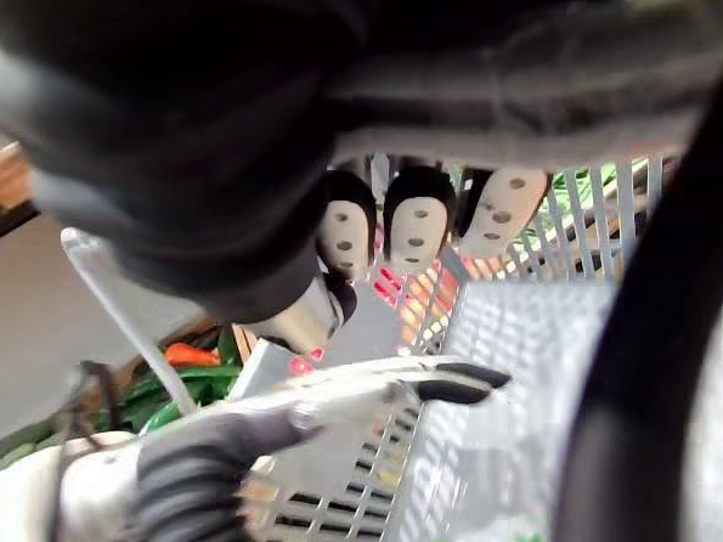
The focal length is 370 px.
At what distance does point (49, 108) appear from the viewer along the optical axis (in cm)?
4.4

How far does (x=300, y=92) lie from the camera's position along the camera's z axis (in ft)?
0.179

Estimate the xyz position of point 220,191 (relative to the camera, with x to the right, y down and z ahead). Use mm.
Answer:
(-22, -12, 57)

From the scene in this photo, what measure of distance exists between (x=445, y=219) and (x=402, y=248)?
1.5 cm

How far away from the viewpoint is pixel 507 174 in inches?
3.57

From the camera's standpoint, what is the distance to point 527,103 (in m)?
0.058

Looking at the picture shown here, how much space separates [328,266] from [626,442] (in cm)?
8.1

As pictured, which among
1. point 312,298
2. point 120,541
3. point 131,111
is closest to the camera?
point 131,111

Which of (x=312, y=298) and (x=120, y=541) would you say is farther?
(x=120, y=541)

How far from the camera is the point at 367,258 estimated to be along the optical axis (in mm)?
113

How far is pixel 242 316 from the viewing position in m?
0.085

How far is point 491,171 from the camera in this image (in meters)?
0.091

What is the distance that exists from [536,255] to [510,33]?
29.2 centimetres

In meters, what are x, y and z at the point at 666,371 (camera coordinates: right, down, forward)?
(0.051, 0.017, 0.063)

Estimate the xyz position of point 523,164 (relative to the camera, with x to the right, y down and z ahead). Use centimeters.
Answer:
(2.9, -1.9, 6.7)

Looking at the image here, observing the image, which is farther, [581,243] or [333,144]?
[581,243]

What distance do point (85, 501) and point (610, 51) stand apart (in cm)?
27.6

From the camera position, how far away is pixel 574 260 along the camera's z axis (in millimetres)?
301

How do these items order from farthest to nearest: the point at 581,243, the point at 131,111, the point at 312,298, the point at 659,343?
the point at 581,243 > the point at 312,298 > the point at 659,343 > the point at 131,111

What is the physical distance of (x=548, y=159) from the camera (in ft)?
0.216

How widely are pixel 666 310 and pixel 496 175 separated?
0.045m

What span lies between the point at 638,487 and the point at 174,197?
0.289ft

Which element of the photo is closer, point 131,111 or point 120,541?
point 131,111
